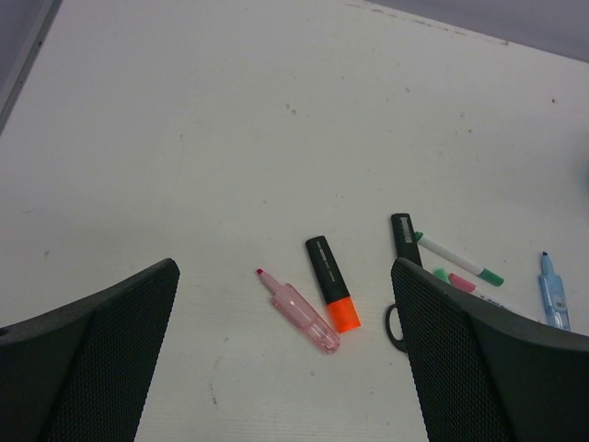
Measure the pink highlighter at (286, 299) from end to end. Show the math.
True size ≈ 11.5 cm
Opposite edges: (257, 270), (336, 349)
Size in the image = √((336 − 257)² + (349 − 270)²) = 112 px
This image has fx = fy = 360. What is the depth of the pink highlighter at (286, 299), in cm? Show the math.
Distance = focal length × true size ÷ size in the image = 360 × 11.5 ÷ 112 = 37.0 cm
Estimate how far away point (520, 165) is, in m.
0.513
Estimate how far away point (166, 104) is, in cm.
42.3
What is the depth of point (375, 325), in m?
0.388
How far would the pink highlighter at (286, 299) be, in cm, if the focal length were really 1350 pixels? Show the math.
Distance = focal length × true size ÷ size in the image = 1350 × 11.5 ÷ 112 = 138.6 cm
